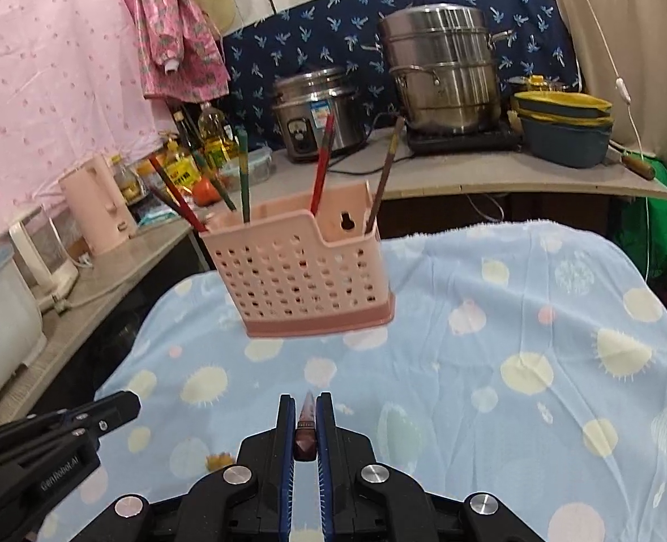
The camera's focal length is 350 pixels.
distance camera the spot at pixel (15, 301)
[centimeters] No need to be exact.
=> 38 cm
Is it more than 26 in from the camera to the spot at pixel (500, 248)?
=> nope
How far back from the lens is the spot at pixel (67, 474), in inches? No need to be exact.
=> 3 in
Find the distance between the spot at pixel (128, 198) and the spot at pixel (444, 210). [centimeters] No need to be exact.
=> 90 cm
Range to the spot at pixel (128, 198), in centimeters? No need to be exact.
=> 95 cm
